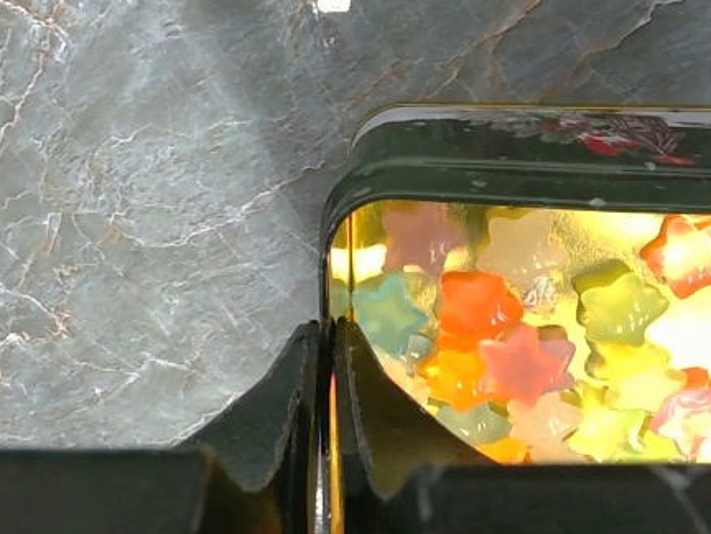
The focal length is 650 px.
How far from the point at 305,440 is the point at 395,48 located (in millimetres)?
102

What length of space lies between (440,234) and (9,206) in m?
0.123

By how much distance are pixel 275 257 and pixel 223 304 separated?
0.023 m

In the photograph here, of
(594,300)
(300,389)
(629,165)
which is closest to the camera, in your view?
(300,389)

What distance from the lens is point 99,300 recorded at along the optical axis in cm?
19.4

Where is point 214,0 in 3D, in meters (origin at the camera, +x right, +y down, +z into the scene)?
(-0.033, -0.062, 0.149)

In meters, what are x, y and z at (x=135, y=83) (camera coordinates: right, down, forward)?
(-0.056, -0.046, 0.160)

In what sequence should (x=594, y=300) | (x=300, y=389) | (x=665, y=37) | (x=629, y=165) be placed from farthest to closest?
(x=594, y=300) > (x=665, y=37) > (x=629, y=165) > (x=300, y=389)

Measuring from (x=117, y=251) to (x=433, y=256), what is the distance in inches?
3.58

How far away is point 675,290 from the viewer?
168 mm

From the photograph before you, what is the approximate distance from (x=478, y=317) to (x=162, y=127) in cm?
9.7

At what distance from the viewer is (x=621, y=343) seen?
0.574 ft

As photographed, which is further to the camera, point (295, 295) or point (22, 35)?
point (295, 295)

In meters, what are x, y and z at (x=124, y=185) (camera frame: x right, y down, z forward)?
(-0.063, -0.022, 0.174)

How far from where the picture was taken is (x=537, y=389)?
0.595 feet

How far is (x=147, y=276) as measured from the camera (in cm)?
18.8

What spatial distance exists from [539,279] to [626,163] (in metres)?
0.050

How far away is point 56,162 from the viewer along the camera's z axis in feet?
0.568

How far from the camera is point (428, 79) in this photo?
15.3cm

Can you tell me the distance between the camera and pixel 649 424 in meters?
0.185

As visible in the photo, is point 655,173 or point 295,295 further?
point 295,295

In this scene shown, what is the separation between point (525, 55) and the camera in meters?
0.148
